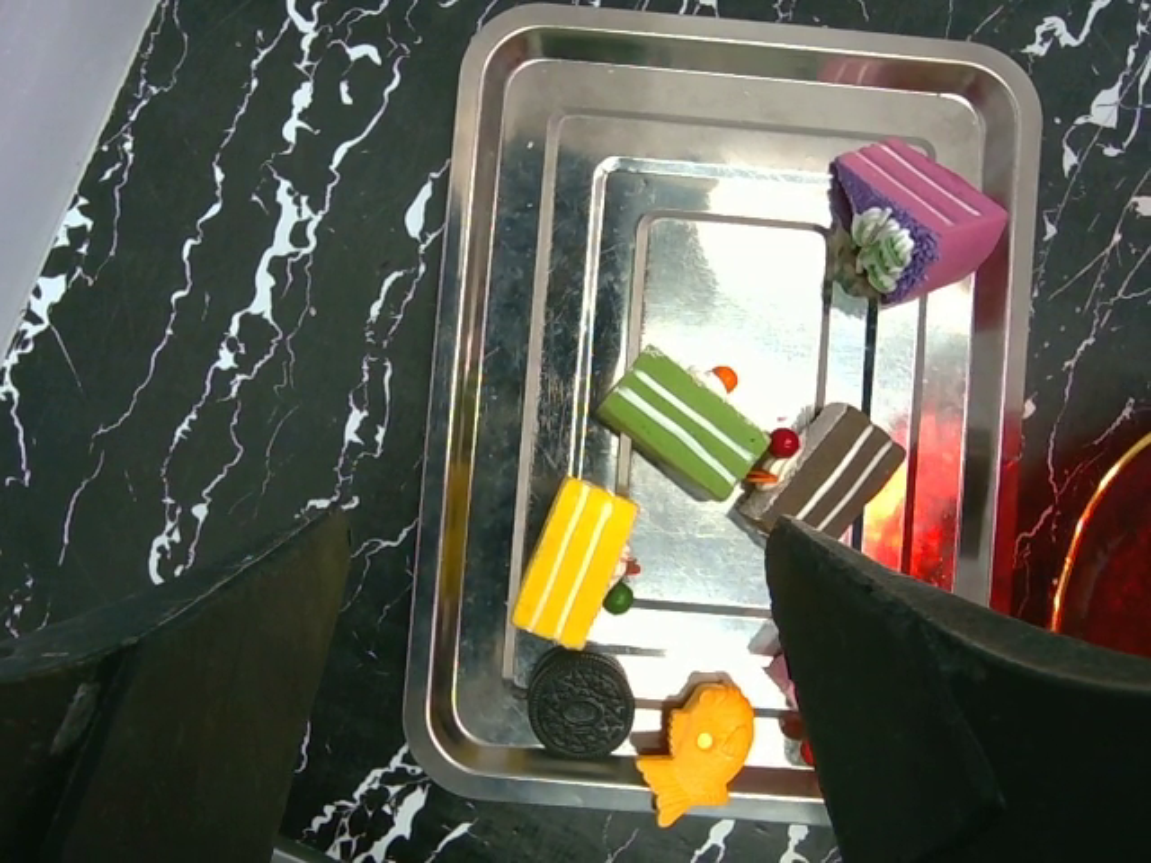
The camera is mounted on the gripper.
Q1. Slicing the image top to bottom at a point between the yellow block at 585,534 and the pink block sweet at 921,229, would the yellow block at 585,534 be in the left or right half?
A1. Left.

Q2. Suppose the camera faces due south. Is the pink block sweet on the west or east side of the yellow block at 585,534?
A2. West.

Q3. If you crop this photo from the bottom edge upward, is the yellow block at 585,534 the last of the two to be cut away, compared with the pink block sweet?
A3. No.

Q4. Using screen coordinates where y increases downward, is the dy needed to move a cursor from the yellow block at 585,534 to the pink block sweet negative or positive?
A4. Negative.

